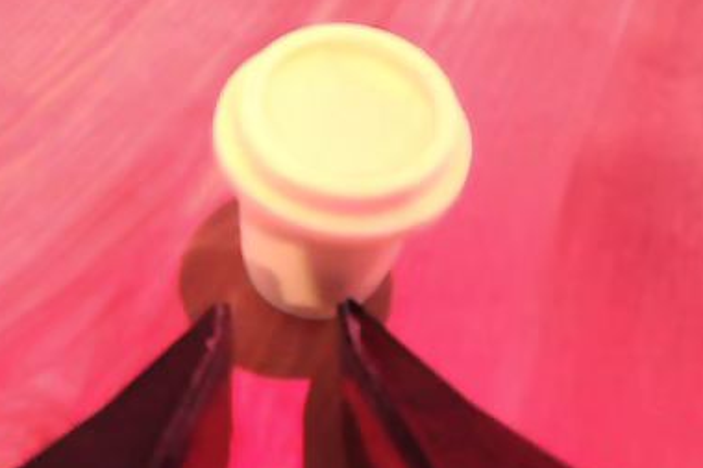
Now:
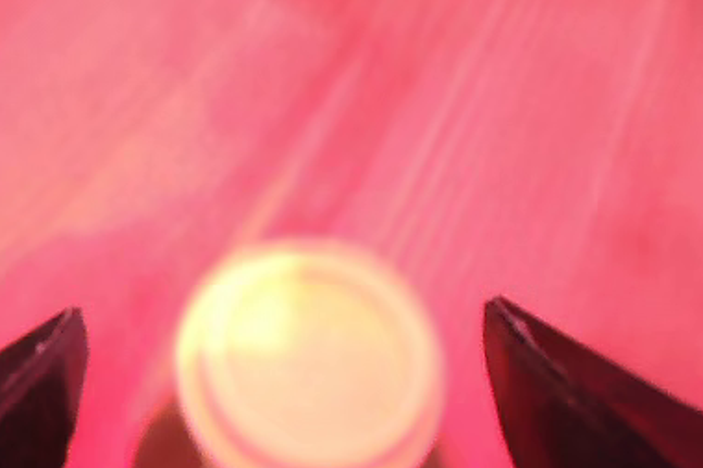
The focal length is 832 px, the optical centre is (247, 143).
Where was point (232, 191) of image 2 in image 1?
[269, 24]
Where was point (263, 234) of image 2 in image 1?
hidden
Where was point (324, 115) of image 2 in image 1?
out of view
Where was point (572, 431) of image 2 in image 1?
on the gripper
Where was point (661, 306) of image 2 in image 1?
[690, 107]
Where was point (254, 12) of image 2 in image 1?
out of view
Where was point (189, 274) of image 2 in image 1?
hidden
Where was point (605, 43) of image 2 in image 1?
out of view
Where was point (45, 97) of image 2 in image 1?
out of view
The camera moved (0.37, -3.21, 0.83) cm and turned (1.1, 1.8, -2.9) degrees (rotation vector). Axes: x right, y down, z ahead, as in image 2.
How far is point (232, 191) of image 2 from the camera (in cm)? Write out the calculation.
Same point in image 1: (269, 24)
Lens distortion: small
Corrected for the turn = (269, 24) rotated by (-1.1, -1.8, 2.9) degrees = (248, 41)
Shift in y = 41 − 191 = -150 px
Pixels from centre = 41 − 143 = -102 px
Depth = (focal length × move down − pixels from centre × move ahead) / shift = (832 × (-3.21) − (-102) × 0.83) / (-150) = (-2670.72 − (-84.66)) / (-150) = -2586.06 / (-150) = 17.2 cm
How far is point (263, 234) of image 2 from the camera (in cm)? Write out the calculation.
Same point in image 1: hidden, so can't triangulate
Depth by eye ≈ 16.7 cm
